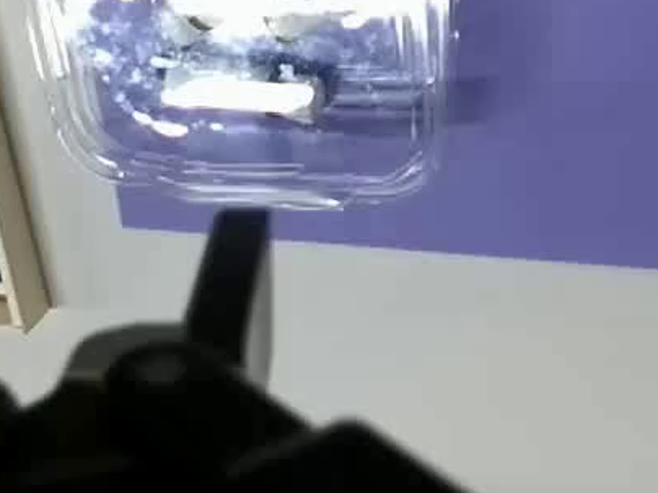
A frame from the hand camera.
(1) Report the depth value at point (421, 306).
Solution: I'd say 60.8 cm.
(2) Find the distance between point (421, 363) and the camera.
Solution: Close to 62.6 cm.
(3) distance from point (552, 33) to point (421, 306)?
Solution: About 16.4 cm apart.
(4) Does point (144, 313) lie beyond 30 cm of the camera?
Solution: yes
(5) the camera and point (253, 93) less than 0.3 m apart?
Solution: no
